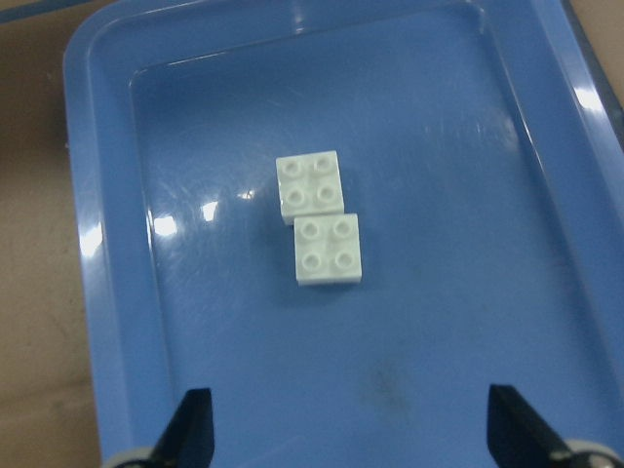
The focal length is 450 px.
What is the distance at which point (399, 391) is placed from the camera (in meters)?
0.226

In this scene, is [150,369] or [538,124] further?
[538,124]

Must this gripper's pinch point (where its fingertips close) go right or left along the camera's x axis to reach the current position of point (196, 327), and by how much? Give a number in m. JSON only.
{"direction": "left", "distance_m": 0.073}

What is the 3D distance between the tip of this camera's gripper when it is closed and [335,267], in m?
0.075

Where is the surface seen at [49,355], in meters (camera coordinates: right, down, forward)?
(-0.139, 0.064, 0.238)

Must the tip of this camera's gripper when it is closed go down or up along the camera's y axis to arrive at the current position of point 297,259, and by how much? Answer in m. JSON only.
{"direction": "up", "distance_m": 0.045}

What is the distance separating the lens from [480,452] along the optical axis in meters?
0.218

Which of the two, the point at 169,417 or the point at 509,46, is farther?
the point at 509,46

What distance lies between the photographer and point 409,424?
22.2cm

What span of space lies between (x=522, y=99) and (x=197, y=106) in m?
0.187

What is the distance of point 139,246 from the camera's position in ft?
0.794

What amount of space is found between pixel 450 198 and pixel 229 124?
0.435ft

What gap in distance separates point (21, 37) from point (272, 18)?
163 mm

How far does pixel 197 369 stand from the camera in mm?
232

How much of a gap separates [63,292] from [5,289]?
3.4 centimetres

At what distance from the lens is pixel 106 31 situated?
0.821ft

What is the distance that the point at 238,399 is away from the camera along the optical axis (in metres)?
0.228

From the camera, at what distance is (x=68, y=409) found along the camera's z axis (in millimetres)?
231

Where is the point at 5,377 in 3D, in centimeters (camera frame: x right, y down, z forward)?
(-16.2, 7.5, 23.6)

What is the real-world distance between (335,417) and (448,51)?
21.6 centimetres

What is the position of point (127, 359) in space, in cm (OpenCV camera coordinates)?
(-8.6, 5.8, 20.9)

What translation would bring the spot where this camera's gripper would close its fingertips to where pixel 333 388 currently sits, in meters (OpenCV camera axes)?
(-0.002, 0.020, 0.067)

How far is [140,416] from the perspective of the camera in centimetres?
20.7

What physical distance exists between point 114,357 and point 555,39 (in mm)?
269

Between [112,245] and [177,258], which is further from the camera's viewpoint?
[177,258]
